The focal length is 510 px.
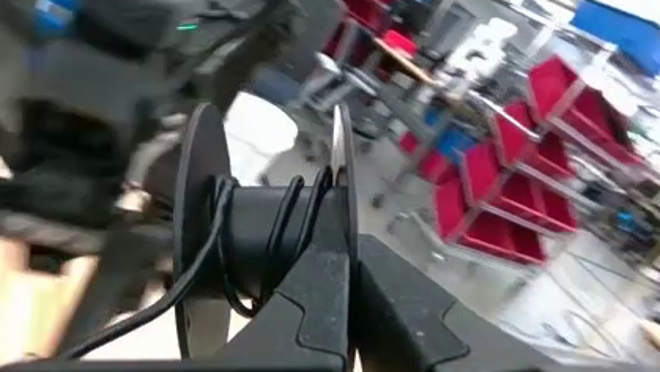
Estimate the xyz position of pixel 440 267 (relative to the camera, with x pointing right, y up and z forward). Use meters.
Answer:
(0.755, -0.556, 3.588)

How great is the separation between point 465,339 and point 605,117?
12.406 ft

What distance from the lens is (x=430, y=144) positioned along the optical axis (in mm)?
3708

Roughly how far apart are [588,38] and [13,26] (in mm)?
3291

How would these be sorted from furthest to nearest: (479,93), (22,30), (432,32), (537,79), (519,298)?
(432,32) → (519,298) → (479,93) → (537,79) → (22,30)

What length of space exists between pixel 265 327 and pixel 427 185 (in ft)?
12.205

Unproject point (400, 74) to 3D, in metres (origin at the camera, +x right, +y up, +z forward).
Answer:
(0.573, 0.909, 4.164)

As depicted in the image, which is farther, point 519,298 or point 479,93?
point 519,298

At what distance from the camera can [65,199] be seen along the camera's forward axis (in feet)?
0.770

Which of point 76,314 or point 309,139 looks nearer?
point 76,314

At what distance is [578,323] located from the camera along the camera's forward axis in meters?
4.253

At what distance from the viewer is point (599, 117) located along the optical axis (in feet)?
10.911

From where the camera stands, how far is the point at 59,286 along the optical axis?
0.598 meters

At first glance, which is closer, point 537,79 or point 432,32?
point 537,79

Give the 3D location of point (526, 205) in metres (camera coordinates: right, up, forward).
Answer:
(1.299, -0.127, 3.454)

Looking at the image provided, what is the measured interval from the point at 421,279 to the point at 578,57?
11.616 ft

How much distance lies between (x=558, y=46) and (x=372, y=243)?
364.0 cm

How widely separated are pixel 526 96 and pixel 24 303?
10.594 feet

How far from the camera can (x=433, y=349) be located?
63mm

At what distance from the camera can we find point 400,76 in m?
4.164

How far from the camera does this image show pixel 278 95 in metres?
3.015

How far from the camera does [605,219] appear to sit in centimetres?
497.5

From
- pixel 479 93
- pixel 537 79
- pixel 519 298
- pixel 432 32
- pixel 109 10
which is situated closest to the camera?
pixel 109 10
